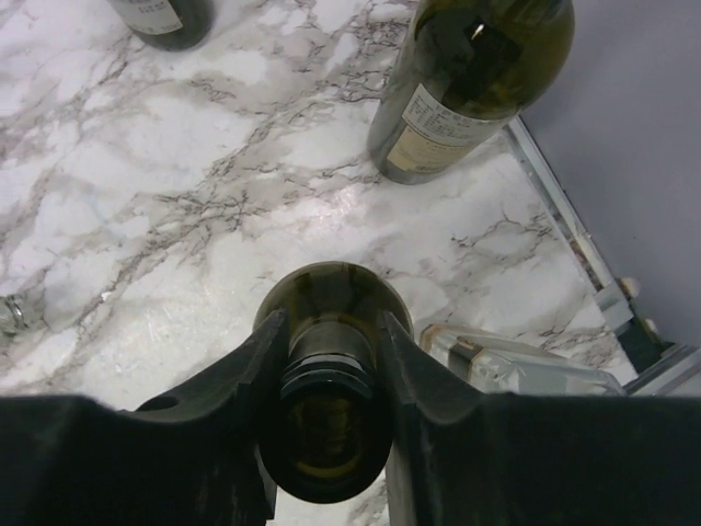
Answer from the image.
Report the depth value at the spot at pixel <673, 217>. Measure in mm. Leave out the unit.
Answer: 340
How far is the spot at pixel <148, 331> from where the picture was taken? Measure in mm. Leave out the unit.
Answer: 364
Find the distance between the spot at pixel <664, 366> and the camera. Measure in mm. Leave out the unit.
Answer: 407
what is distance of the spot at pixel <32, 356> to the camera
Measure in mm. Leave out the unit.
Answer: 356
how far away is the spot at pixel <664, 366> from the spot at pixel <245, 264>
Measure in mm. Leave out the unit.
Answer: 405
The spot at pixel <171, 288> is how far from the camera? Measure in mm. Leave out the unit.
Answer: 365
